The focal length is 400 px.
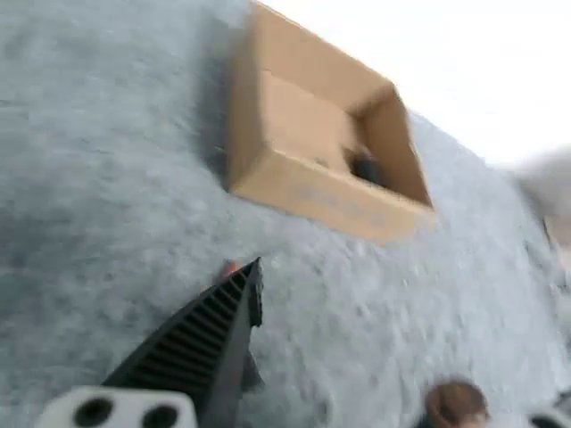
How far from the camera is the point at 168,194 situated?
0.238 metres

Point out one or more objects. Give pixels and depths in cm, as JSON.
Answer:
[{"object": "box", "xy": [312, 191], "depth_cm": 26.3}]

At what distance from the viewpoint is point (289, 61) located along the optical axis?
34.8 centimetres

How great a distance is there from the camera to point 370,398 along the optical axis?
0.813 feet

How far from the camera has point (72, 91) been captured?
23.8cm

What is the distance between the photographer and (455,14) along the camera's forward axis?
16.22 inches

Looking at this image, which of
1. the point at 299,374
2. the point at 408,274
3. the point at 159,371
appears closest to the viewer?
the point at 159,371

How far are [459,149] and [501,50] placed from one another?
125 mm

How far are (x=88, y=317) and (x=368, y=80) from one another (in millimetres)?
305

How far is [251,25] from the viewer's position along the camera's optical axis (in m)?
0.301

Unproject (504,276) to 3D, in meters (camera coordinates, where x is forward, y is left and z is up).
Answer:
(0.421, -0.228, -0.065)

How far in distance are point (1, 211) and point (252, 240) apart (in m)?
0.132

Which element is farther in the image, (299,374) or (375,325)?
(375,325)

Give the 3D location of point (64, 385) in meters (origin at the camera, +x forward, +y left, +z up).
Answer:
(0.164, 0.090, -0.070)

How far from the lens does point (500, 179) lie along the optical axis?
1.807ft

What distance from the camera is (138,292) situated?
200mm

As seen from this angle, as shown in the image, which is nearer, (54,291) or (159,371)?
(159,371)

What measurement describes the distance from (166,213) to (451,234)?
29.1cm
